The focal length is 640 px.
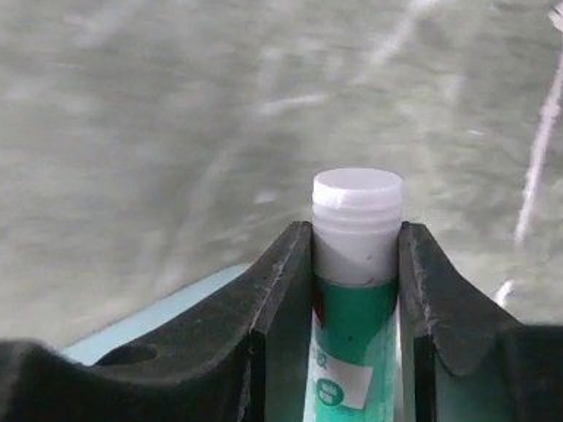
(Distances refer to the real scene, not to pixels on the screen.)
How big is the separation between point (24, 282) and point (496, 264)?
21.5 cm

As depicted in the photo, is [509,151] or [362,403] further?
[509,151]

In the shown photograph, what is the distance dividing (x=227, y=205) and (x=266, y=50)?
66 mm

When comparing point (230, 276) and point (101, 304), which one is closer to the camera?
point (230, 276)

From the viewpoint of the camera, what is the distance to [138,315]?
298 mm

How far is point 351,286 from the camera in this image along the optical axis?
13.6 centimetres

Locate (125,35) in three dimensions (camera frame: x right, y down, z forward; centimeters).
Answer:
(-6.4, -7.3, 27.3)

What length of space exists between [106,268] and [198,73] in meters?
0.10

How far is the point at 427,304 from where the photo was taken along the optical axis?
92 millimetres

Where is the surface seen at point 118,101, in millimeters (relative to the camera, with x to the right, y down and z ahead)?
(-68, -47, 281)

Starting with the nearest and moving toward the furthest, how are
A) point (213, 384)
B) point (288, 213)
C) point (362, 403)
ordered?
1. point (213, 384)
2. point (362, 403)
3. point (288, 213)

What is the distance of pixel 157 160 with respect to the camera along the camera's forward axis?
279 millimetres

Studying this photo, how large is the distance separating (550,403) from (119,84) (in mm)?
267

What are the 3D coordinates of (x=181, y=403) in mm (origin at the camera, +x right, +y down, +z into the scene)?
(-8, 16, 56)

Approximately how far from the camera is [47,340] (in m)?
0.32

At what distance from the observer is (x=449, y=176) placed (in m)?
0.23

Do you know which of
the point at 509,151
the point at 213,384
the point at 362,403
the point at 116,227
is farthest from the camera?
the point at 116,227

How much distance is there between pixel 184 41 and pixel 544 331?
0.813ft

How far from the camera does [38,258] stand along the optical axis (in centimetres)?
31.2

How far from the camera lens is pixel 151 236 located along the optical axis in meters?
0.29

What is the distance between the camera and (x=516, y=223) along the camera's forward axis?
0.23 metres

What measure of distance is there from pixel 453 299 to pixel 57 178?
0.796 ft

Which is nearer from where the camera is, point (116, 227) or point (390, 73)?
point (390, 73)
